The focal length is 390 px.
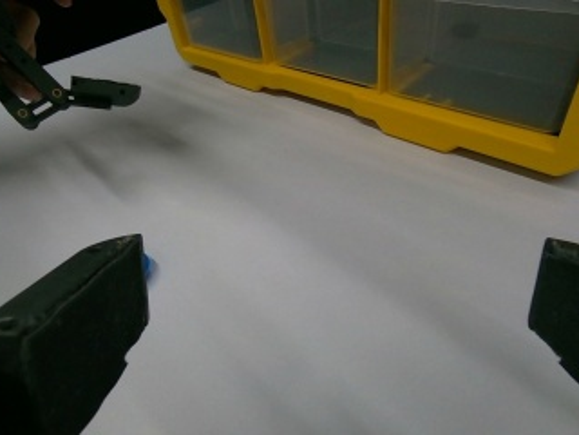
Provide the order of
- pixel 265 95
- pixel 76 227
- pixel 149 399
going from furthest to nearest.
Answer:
pixel 265 95
pixel 76 227
pixel 149 399

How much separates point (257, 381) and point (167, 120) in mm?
263

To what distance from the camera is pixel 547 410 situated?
13.9 centimetres

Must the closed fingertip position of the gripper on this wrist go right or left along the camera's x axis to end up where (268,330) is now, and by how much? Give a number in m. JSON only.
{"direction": "left", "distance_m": 0.021}

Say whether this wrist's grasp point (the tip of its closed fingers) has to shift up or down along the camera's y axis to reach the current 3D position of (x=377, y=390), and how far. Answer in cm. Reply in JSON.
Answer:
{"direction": "down", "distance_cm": 6.1}

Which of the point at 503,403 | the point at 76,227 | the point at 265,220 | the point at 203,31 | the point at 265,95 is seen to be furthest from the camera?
the point at 203,31

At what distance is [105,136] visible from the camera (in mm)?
346

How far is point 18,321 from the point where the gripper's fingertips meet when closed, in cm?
7.4

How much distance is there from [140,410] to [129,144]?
0.759 ft

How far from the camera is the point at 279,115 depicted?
33.1 centimetres

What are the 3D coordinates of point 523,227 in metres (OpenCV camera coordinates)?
(0.123, 0.005, 0.203)

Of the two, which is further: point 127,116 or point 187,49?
point 187,49

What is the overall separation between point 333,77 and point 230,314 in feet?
0.684

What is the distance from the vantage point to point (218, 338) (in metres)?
0.182

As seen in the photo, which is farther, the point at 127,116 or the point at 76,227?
the point at 127,116

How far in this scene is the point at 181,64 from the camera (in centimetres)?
45.4

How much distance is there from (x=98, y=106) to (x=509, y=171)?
0.261 m

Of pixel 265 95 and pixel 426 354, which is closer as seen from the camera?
pixel 426 354

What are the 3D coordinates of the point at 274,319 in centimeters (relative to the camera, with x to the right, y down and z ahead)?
(-0.7, 4.8, 18.4)

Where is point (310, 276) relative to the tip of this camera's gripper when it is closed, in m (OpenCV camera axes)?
(-0.001, 0.023, 0.088)

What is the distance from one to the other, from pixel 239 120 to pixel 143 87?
151 mm

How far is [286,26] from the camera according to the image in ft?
1.037

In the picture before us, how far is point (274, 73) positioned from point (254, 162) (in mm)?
104

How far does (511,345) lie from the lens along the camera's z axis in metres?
0.158

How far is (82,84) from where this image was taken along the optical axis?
0.245m

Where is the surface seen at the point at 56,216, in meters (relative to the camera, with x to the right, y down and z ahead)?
(-0.158, -0.001, 0.270)

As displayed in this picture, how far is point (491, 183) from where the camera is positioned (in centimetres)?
23.1
